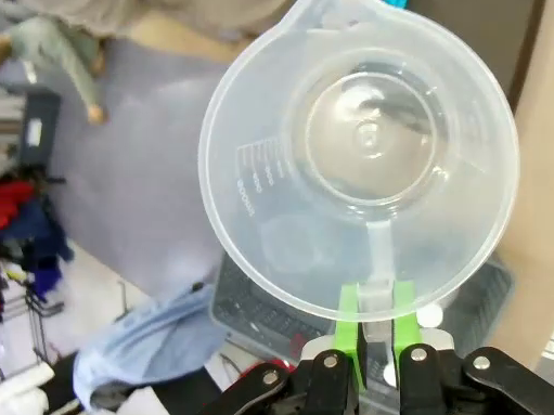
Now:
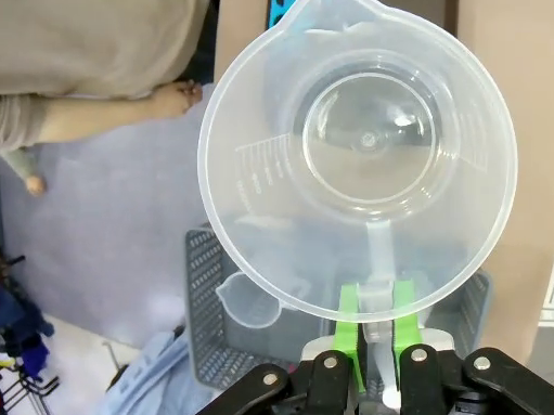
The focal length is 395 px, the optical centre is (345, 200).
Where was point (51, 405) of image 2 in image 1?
[47, 328]
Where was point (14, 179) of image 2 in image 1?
[77, 102]
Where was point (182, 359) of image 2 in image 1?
[193, 313]
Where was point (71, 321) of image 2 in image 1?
[92, 253]
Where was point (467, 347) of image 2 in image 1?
[476, 344]
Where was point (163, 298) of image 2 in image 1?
[189, 253]
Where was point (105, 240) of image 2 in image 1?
[149, 184]
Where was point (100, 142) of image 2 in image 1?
[169, 91]
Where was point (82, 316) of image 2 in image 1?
[105, 251]
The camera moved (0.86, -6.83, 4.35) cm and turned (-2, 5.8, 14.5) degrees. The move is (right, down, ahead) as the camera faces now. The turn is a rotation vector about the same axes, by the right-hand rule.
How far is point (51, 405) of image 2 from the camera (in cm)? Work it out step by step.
In image 1: (47, 328)
Lens distortion: too large to triangulate
Estimated depth ~ 234.8 cm
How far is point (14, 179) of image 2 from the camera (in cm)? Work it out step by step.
In image 1: (77, 102)
Lens distortion: too large to triangulate
Estimated depth ~ 184.4 cm
